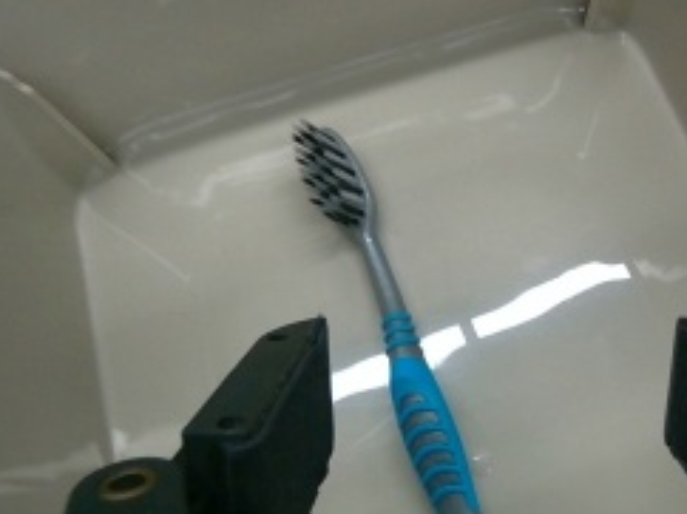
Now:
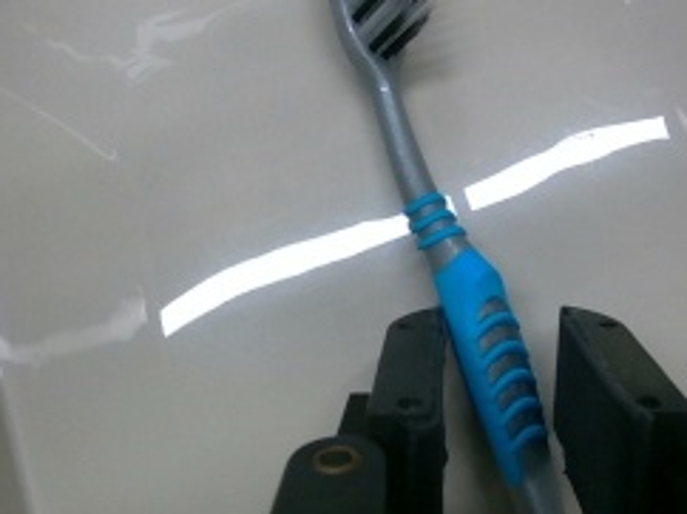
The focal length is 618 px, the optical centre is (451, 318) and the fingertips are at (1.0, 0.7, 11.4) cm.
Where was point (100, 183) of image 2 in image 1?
[185, 300]
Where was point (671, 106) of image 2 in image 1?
[629, 254]
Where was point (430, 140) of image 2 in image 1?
[415, 276]
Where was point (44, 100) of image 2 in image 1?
[144, 236]
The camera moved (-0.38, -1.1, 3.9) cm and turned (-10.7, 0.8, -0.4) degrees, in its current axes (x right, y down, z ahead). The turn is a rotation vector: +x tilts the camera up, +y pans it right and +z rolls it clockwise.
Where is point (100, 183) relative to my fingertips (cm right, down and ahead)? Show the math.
Match in image 1: (185, 300)
Lens distortion: small
Without the rotation = (185, 300) rotated by (10.7, -0.8, 0.4) degrees = (169, 180)
Shift in x = 169 − 100 = 69 px
Pixels from centre = 169 − 451 = -282 px
Depth = (focal length × move right − pixels from centre × move ahead) ÷ shift = (618 × (-0.38) − (-282) × 3.9) ÷ 69 = (-234.84 − (-1099.8)) ÷ 69 = 864.96 ÷ 69 = 12.5 cm
Right of the camera = (x − centre x) × depth ÷ focal length = (100 − 451) × 12.5 ÷ 618 = -7.1 cm
Down from the camera = (y − centre y) × depth ÷ focal length = (183 − 318) × 12.5 ÷ 618 = -2.7 cm
Offset = (right, down, depth) − fingertips = (-7.1, -2.7, 12.5) − (1.0, 0.7, 11.4) = (-8.1, -3.4, 1.1) cm
Between the fingers? no
